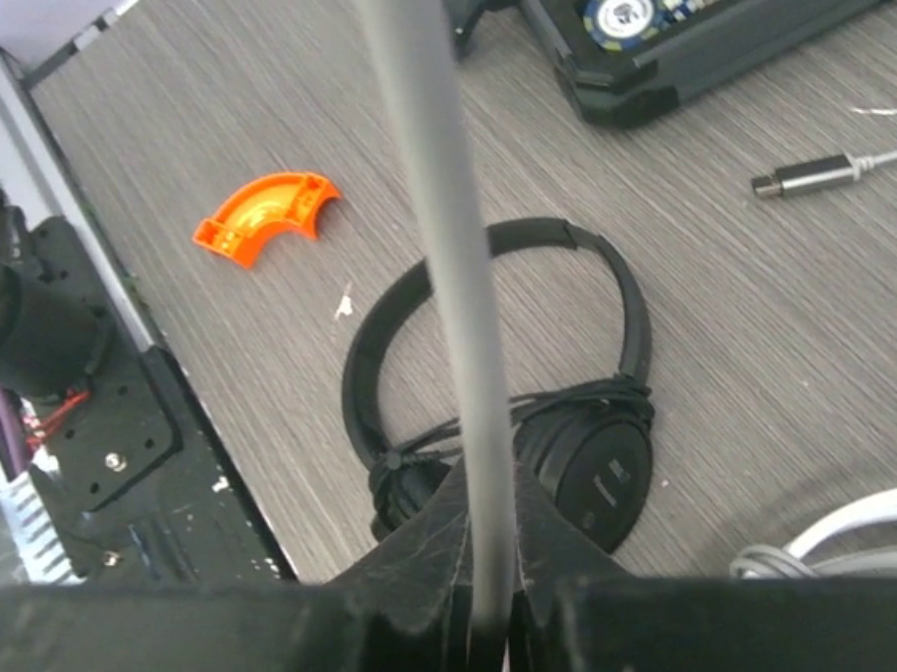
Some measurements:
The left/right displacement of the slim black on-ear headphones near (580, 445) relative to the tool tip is 3.3 centimetres right.
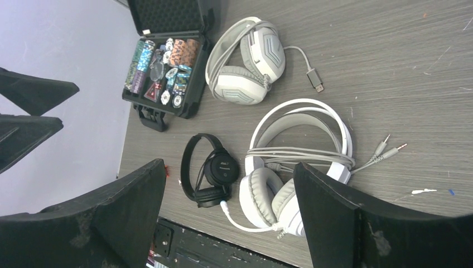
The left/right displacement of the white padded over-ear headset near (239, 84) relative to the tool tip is 1.4 centimetres right.
